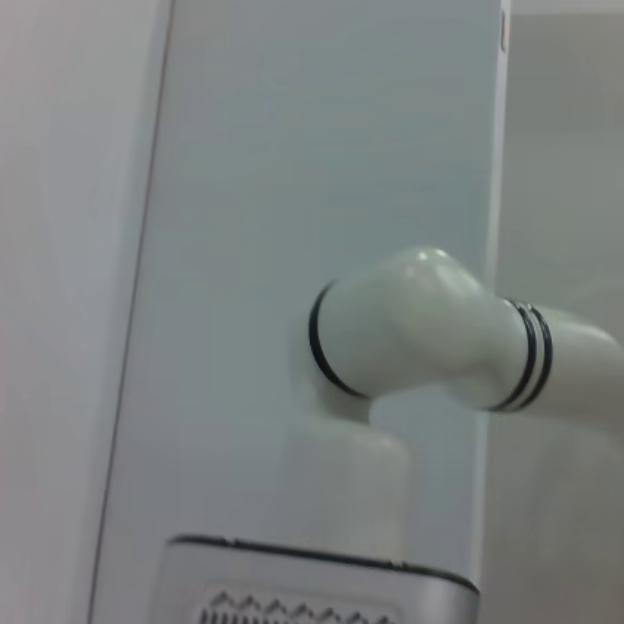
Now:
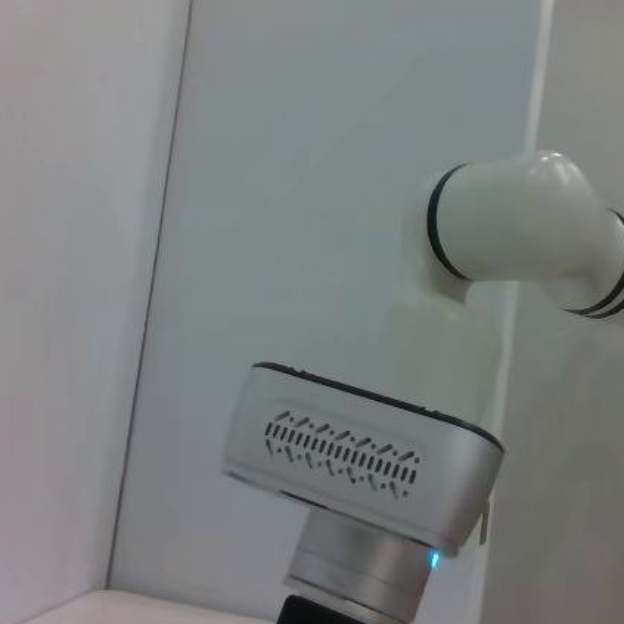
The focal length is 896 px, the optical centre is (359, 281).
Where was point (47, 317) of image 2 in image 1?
[7, 473]
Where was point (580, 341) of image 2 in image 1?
[552, 455]
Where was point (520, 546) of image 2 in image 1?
out of view
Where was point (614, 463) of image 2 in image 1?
[596, 581]
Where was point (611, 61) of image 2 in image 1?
[560, 177]
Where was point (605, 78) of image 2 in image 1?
[556, 194]
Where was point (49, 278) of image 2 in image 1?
[9, 431]
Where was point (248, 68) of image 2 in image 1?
[209, 206]
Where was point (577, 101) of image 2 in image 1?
[530, 216]
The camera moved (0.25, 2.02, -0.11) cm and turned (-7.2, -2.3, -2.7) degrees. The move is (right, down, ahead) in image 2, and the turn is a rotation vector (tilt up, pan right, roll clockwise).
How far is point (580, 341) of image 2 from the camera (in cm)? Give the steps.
Match in image 1: (552, 455)
Lens distortion: small
With the camera's turn undone = (552, 455) rotated by (7.2, 2.3, 2.7) degrees = (581, 351)
Disparity in y = 351 - 341 = 10 px
Pixels from centre = 351 - 281 = 70 px
Depth = (focal length * move down - pixels from centre * move ahead) / disparity = (896 * 2.02 - 70 * (-0.11)) / 10 = (1809.92 - (-7.7)) / 10 = 1817.62 / 10 = 181.8 cm
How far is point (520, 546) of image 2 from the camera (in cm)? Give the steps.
Match in image 1: out of view, so can't triangulate
Estimated depth ≈ 180.6 cm
